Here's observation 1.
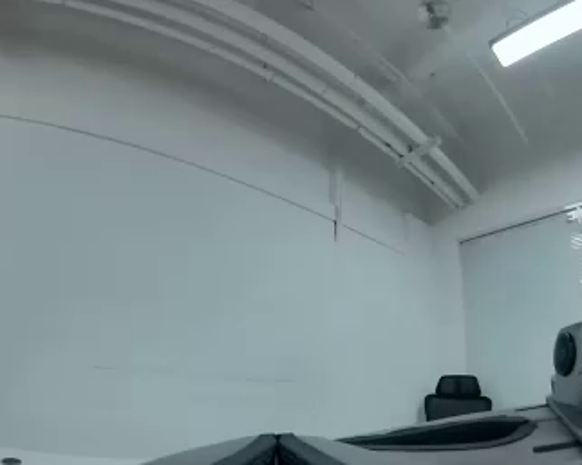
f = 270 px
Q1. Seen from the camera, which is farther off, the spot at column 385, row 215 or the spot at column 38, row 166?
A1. It's the spot at column 385, row 215.

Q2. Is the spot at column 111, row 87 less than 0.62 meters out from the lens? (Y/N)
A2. N

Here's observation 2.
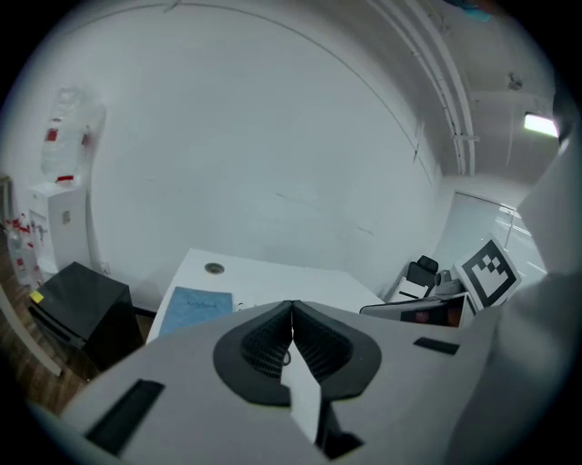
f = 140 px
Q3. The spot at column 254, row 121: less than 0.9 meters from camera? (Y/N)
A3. Y

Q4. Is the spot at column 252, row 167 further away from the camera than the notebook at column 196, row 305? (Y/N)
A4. Y

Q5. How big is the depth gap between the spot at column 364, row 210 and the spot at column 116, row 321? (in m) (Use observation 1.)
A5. That's about 1.20 meters.

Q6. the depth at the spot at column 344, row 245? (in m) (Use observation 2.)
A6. I'd estimate 1.05 meters.

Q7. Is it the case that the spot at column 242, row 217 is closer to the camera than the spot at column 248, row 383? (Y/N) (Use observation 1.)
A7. N

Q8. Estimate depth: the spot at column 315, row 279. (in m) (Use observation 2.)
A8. The spot at column 315, row 279 sits about 0.62 meters away.

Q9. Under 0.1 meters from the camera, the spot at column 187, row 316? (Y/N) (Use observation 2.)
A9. N

